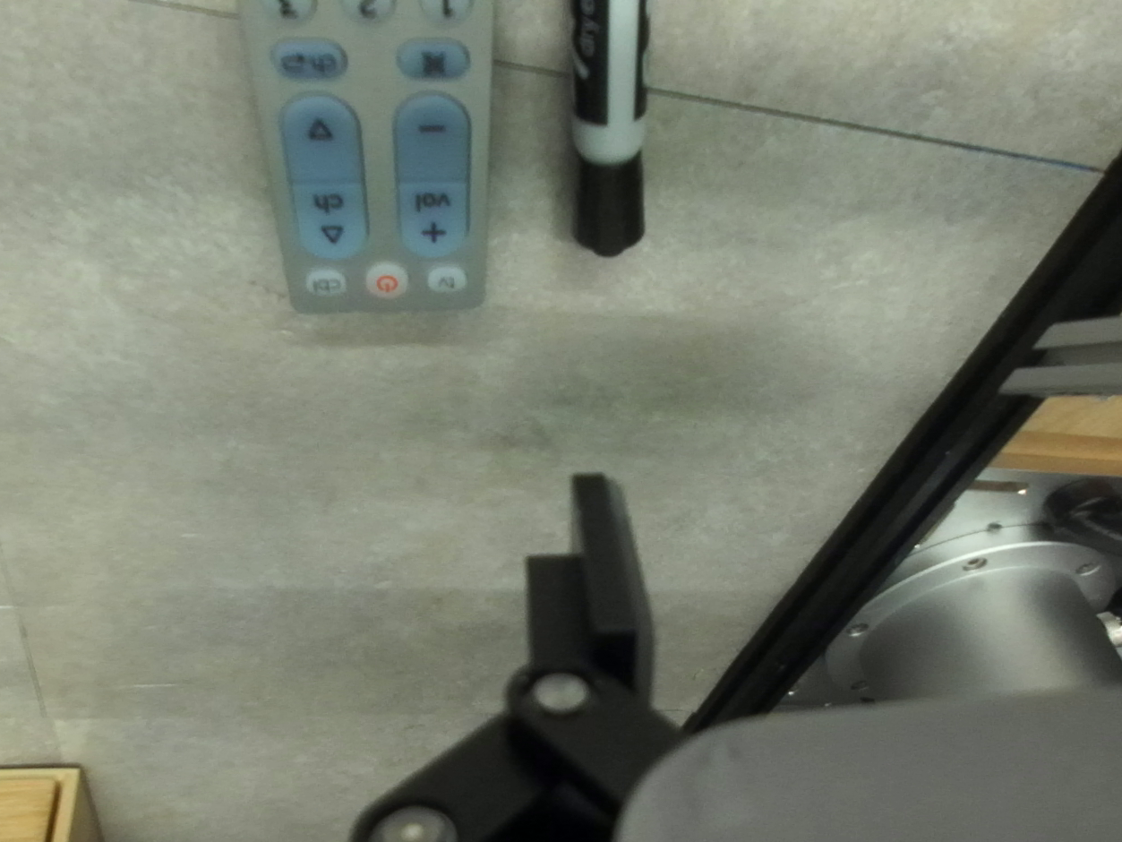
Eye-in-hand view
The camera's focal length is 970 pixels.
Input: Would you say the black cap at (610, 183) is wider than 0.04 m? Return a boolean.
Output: false
